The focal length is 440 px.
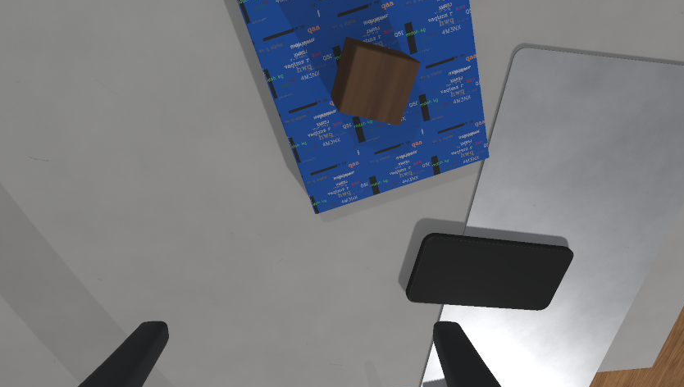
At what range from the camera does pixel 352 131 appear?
1.069 ft

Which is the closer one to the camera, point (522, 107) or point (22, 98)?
point (22, 98)

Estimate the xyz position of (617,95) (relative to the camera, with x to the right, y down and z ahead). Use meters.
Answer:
(0.231, -0.082, 0.369)

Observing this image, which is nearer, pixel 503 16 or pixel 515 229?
pixel 503 16

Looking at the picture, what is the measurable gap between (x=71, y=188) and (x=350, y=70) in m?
0.233

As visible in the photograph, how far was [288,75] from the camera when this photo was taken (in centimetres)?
30.1

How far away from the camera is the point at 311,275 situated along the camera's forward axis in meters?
0.405

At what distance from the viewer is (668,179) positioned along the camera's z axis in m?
0.417

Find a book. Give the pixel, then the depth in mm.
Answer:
(357, 144), 331 mm

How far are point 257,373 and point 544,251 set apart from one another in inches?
12.21

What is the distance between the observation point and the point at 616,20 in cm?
34.1

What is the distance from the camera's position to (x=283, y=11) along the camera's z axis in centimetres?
28.2

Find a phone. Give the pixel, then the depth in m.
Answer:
[486,272], 0.424 m

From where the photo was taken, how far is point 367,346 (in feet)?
1.499

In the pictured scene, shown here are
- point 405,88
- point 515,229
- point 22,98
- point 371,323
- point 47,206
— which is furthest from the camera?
point 371,323

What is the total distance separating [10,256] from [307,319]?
0.256 meters

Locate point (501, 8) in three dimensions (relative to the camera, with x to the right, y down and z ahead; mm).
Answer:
(117, -136, 324)

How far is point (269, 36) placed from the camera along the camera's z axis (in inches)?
11.32

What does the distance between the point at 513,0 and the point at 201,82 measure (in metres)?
0.235

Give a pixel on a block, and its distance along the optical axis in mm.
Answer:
[373,81], 269 mm
